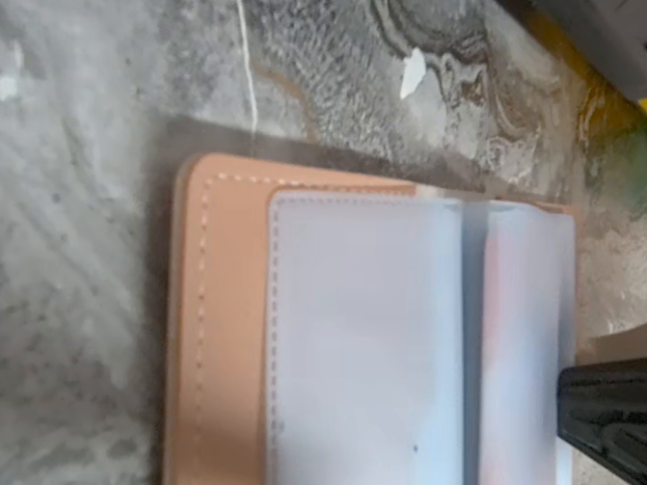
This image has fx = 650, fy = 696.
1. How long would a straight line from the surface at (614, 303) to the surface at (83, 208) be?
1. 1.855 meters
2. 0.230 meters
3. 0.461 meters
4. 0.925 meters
2.
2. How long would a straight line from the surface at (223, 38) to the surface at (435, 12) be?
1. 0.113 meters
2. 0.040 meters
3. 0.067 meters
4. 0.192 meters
3.
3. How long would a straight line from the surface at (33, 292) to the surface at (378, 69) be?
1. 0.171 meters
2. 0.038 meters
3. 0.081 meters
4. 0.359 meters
3.
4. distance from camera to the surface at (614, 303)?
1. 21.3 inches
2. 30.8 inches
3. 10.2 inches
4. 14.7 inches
3.
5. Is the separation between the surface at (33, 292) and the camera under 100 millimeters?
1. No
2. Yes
2.
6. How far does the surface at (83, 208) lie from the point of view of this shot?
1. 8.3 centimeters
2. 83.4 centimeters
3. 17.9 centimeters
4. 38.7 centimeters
1.
